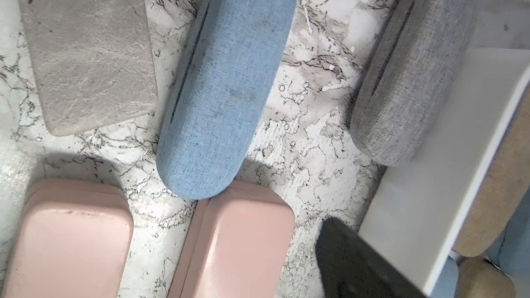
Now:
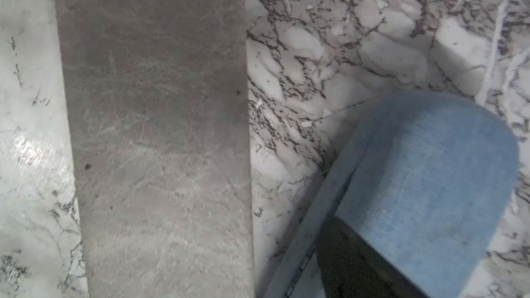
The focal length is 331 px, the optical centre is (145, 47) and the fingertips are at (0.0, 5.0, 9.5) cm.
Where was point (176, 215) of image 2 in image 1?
[97, 31]
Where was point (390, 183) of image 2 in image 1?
out of view
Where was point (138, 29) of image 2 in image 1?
out of view
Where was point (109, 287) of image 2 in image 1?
[56, 93]
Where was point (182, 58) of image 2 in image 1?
out of view
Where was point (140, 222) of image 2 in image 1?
[72, 39]
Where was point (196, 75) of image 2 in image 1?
out of view
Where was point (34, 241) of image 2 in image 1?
out of view
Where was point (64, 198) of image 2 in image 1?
[9, 61]
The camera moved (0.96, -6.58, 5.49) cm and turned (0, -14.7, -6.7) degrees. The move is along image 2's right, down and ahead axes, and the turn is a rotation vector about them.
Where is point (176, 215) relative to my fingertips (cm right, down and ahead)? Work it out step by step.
Match in image 1: (97, 31)
Lens distortion: small
With the camera's turn undone = (97, 31) rotated by (0, 14.7, 6.7) degrees = (184, 31)
Disparity in y = 31 − 215 = -184 px
Pixels from centre = 31 − 47 = -16 px
Depth = (focal length × move down − pixels from centre × move ahead) / disparity = (331 × (-6.58) − (-16) × 5.49) / (-184) = (-2177.98 − (-87.84)) / (-184) = -2090.14 / (-184) = 11.4 cm
Right of the camera ≈ 1.0 cm
Down from the camera ≈ 5.4 cm
From the fingertips = (right, down, depth) − fingertips = (1.0, 5.4, 11.4) − (0.0, 5.0, 9.5) = (1.0, 0.4, 1.9) cm
Between the fingers? no
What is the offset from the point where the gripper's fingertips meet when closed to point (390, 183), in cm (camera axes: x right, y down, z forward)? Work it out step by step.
Match in image 1: out of view, so can't triangulate
Estimated depth ≈ 12.2 cm
Right of the camera ≈ 9.0 cm
Down from the camera ≈ 4.7 cm
From the fingertips = (right, down, depth) − fingertips = (9.0, 4.7, 12.2) − (0.0, 5.0, 9.5) = (9.0, -0.3, 2.7) cm
Between the fingers? no
